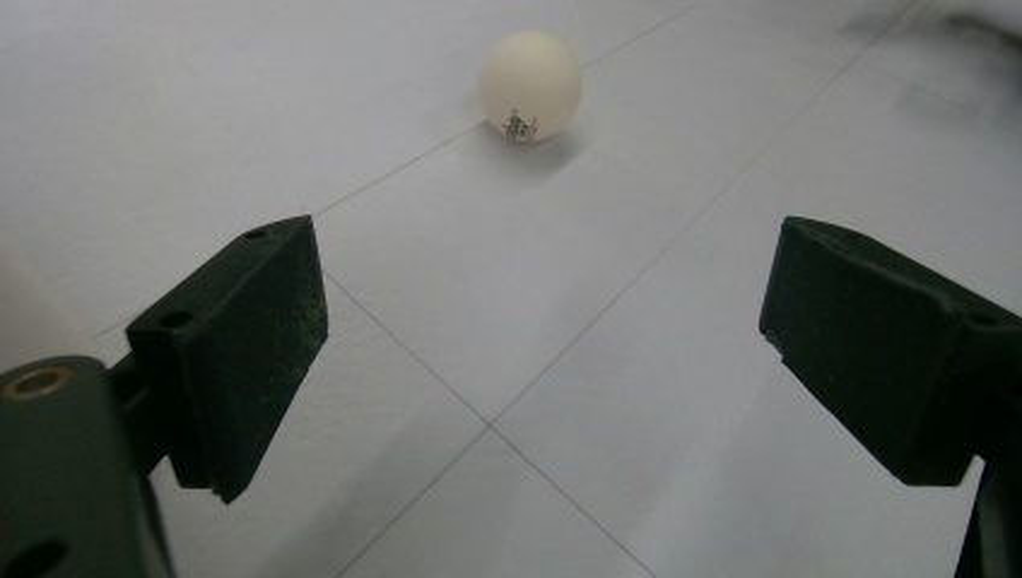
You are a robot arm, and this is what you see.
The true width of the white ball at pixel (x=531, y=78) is 3.6 cm.
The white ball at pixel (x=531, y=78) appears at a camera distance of 18.3 cm.
